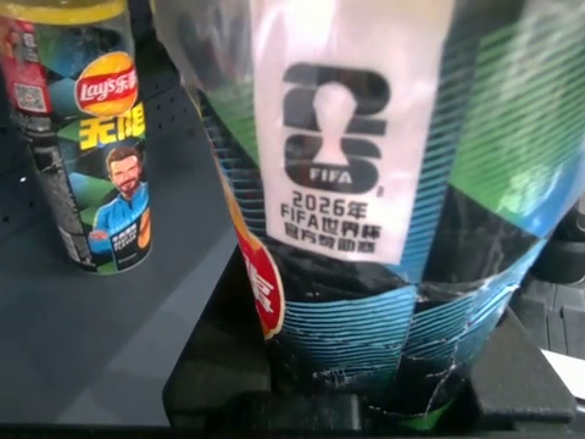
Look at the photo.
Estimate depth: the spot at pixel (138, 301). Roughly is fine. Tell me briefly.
Maybe 31 cm.
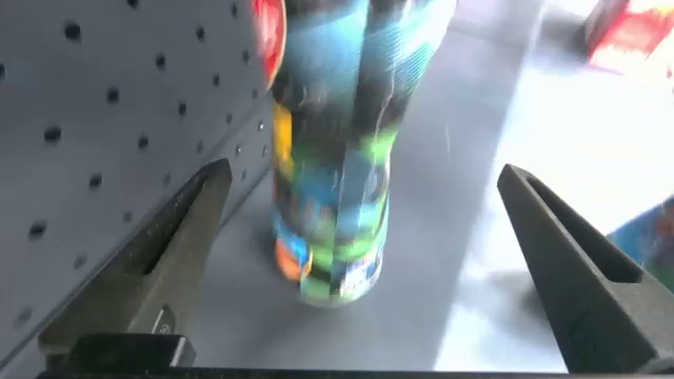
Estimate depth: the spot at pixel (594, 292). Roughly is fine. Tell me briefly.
Maybe 8 cm.
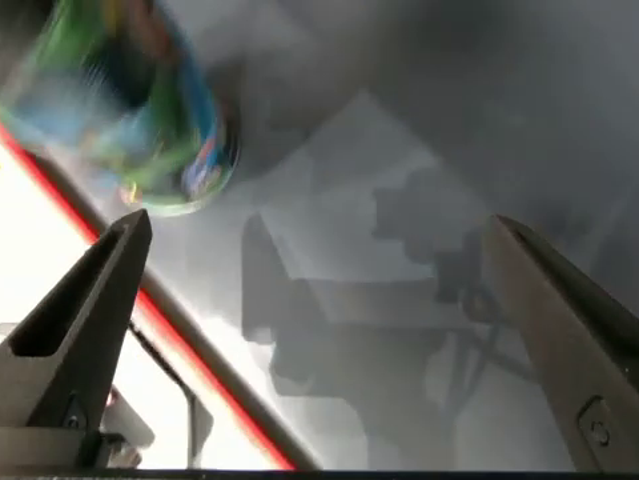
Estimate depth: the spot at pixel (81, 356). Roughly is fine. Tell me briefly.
Maybe 8 cm.
